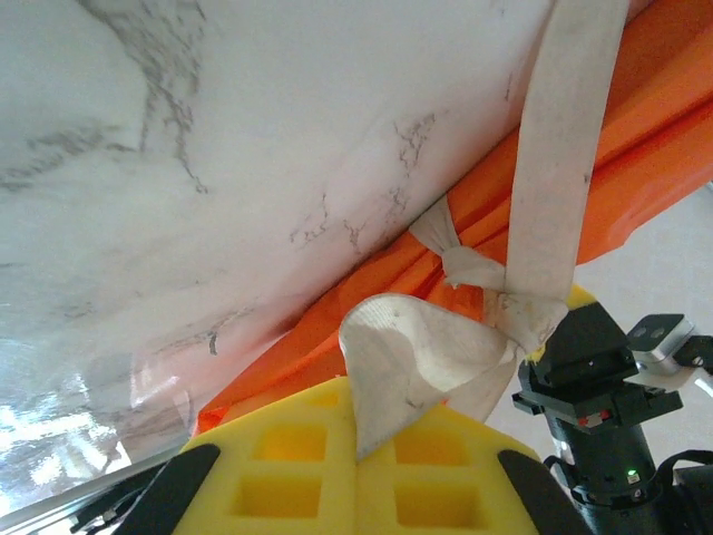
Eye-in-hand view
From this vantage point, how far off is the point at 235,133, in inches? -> The point at 235,133 lies at roughly 3.3 in from the camera.
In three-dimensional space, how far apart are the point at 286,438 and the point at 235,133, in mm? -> The estimated distance from the point at 235,133 to the point at 286,438 is 57 mm.
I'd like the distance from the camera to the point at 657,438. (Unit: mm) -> From the viewpoint of this photo, the point at 657,438 is 612 mm away.
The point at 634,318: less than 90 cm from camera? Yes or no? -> Yes
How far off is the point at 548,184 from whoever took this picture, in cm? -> The distance from the camera to the point at 548,184 is 13.9 cm.
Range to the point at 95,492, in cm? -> Looking through the camera, the point at 95,492 is about 31.8 cm away.
